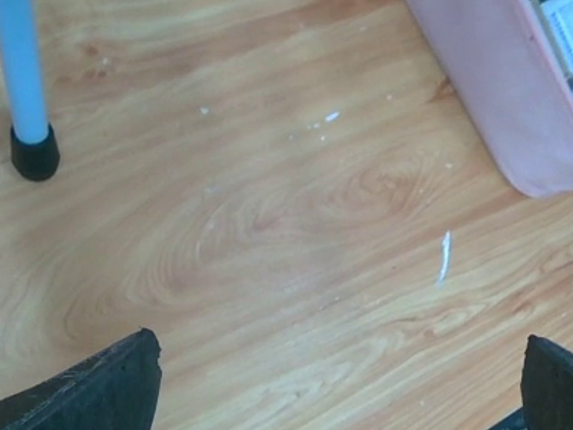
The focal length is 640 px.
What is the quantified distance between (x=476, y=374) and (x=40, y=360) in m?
0.245

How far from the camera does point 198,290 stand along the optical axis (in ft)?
1.068

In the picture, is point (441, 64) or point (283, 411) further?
point (441, 64)

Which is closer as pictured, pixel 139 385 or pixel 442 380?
pixel 139 385

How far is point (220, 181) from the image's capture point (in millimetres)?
333

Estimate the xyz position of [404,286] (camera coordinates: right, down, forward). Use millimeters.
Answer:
(69, 42, 364)

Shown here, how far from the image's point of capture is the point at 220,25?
339 millimetres

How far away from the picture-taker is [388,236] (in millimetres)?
363

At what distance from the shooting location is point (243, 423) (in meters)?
0.328

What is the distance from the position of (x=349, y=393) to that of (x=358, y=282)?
0.063 m

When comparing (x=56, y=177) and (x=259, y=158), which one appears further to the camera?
(x=259, y=158)

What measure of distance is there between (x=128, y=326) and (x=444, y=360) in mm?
183

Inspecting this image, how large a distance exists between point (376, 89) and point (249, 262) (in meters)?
0.123

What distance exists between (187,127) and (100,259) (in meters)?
0.078

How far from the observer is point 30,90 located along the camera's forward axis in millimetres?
257

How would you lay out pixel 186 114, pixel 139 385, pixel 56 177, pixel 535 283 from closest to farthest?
pixel 139 385 → pixel 56 177 → pixel 186 114 → pixel 535 283

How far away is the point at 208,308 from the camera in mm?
327

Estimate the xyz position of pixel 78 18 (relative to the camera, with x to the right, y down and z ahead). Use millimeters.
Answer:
(-96, -91, 317)

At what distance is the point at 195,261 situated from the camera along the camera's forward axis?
12.84 inches

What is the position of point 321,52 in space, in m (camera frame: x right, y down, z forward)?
(0.020, -0.088, 0.356)

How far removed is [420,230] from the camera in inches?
14.57

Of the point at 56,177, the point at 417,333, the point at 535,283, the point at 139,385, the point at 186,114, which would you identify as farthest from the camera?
the point at 535,283

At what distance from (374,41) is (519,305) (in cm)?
18.4
